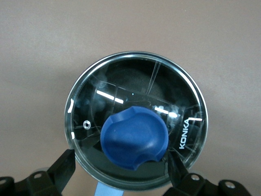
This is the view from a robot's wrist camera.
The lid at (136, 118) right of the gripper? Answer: Yes
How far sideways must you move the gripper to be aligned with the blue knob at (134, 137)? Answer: Best guess: 0.5 in right.
